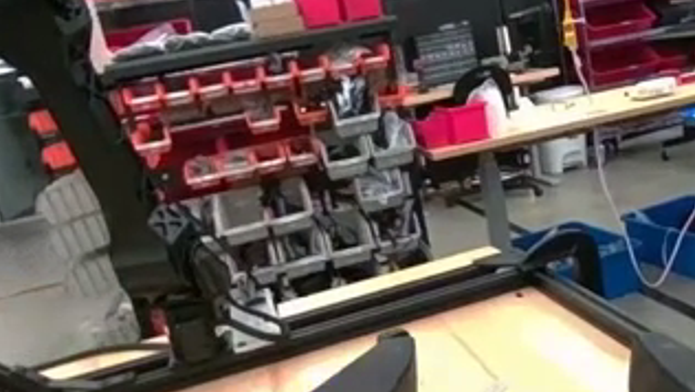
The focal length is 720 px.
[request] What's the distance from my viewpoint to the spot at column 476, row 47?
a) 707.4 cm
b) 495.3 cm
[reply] b) 495.3 cm
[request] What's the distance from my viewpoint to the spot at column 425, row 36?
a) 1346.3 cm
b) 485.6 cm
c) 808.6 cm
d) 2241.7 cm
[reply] b) 485.6 cm
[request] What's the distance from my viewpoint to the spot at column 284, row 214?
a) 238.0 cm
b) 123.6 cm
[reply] a) 238.0 cm
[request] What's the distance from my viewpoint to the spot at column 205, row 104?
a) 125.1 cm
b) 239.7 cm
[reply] b) 239.7 cm
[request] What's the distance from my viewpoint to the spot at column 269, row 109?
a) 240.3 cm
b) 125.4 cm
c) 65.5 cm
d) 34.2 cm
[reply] a) 240.3 cm
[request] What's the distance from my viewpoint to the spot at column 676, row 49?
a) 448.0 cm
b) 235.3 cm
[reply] a) 448.0 cm
